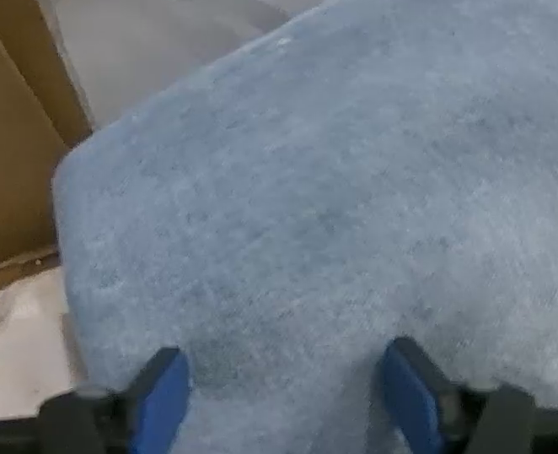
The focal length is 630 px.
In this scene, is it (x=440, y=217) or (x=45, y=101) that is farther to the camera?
(x=45, y=101)

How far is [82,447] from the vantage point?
0.08 meters

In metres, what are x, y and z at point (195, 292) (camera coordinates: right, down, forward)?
(-0.022, 0.017, 0.158)

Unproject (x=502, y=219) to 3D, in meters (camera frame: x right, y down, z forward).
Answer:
(0.059, -0.002, 0.157)

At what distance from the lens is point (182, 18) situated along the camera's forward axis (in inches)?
9.50

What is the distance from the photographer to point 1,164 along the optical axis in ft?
0.75

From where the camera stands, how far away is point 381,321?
15.0 centimetres

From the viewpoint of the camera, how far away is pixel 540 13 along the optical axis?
6.92 inches

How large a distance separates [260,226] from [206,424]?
5.3 centimetres

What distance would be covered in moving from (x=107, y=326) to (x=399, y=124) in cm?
9.6

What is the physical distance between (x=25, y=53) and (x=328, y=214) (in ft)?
0.38

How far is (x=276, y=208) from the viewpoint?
0.17m

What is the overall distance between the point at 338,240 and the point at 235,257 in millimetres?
27

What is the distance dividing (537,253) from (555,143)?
33 millimetres

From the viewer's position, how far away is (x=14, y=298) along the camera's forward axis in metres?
0.27

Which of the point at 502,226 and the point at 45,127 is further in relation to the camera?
the point at 45,127

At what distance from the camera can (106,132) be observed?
0.615ft

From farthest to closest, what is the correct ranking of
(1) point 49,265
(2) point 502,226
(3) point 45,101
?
1. (1) point 49,265
2. (3) point 45,101
3. (2) point 502,226

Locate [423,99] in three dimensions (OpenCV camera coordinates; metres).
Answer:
(0.041, -0.036, 0.170)

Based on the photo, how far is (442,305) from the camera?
0.15 m

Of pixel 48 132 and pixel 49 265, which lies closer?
pixel 48 132

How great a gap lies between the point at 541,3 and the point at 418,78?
52 millimetres

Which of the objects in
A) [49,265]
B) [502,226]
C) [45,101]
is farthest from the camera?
[49,265]
